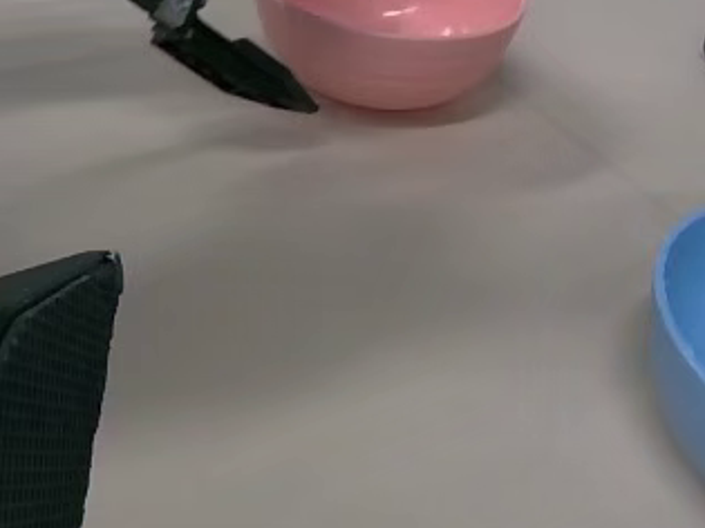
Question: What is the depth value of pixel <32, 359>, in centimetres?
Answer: Roughly 7.6 cm

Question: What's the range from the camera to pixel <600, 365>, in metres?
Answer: Roughly 0.300 m

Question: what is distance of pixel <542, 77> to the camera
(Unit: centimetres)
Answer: Roughly 46.4 cm

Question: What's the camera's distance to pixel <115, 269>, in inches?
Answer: Roughly 3.9 in

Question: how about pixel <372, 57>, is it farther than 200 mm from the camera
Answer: Yes

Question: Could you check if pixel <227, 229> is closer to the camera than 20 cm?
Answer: No

